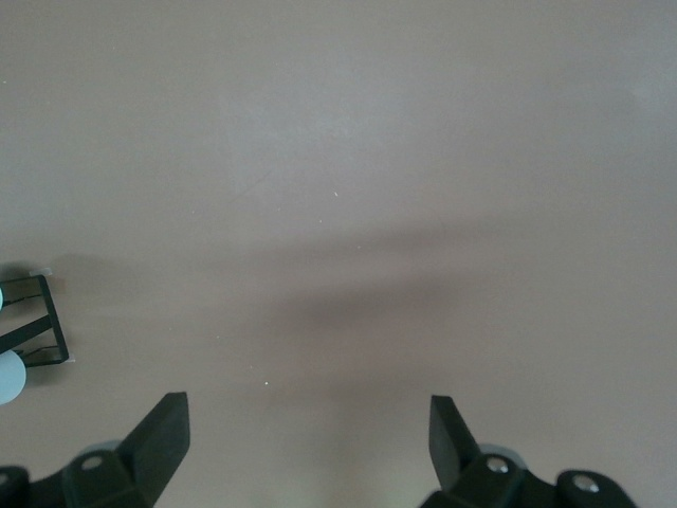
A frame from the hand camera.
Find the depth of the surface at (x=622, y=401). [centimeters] About 62.5 cm.
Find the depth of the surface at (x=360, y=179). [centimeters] About 55.6 cm.
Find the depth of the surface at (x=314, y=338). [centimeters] About 60.0 cm.
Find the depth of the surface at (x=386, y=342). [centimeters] About 60.2 cm.
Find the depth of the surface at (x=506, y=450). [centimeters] About 64.0 cm.
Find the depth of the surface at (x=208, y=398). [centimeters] About 61.7 cm.
